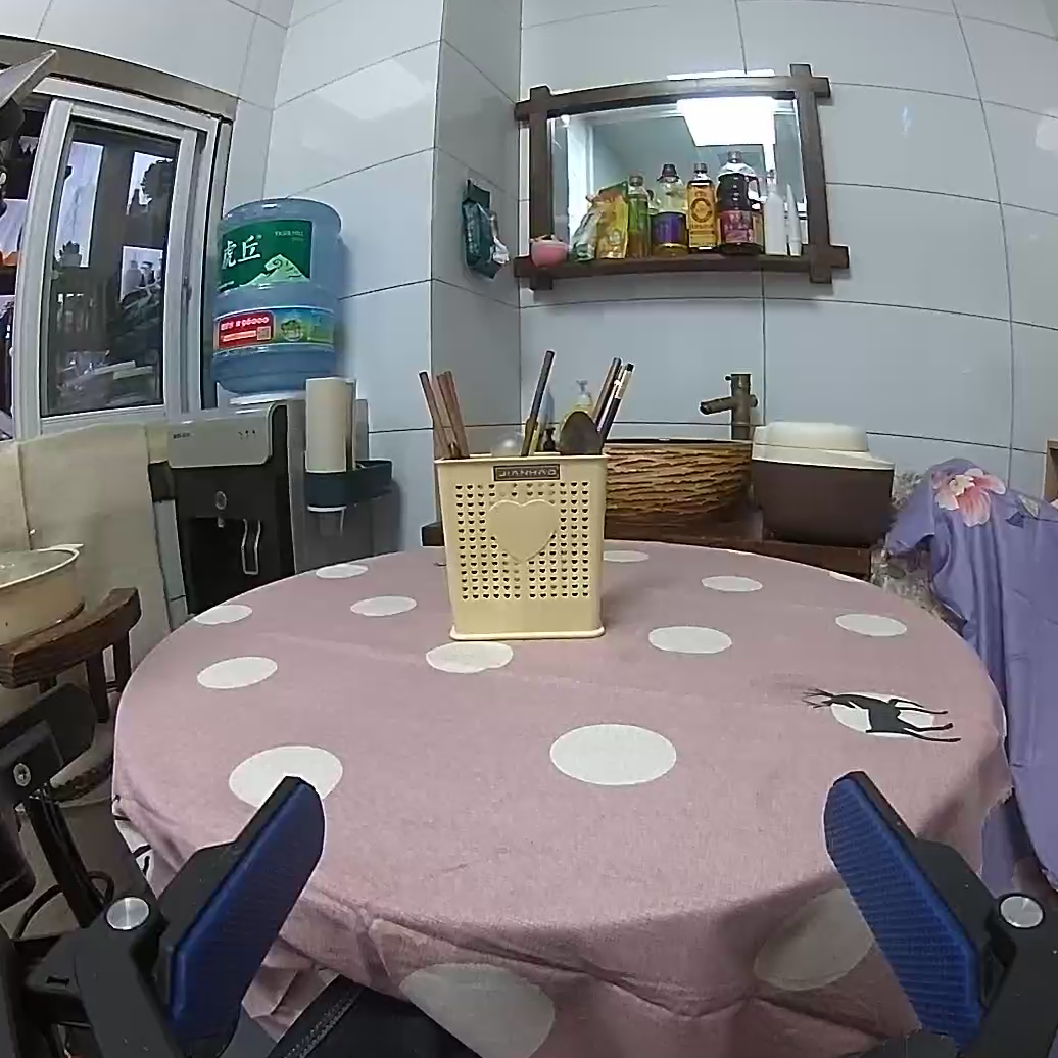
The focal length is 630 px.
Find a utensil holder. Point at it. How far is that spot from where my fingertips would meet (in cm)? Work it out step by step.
Where the fingertips would meet: pixel (577, 773), depth: about 12.9 cm
Utensil holder: pixel (523, 525), depth: about 51.9 cm
Ahead = object depth - fingertip depth = 51.9 - 12.9 = 39.0 cm
Right of the fingertips: about -4.2 cm
Down from the fingertips: about -9.9 cm
Total distance = sqrt(ahead^2 + right^2 + down^2) = sqrt(39.0^2 + (-4.2)^2 + (-9.9)^2) = 40.5 cm
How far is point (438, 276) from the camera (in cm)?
111.8
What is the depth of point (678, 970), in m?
0.22
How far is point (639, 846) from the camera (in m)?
0.27
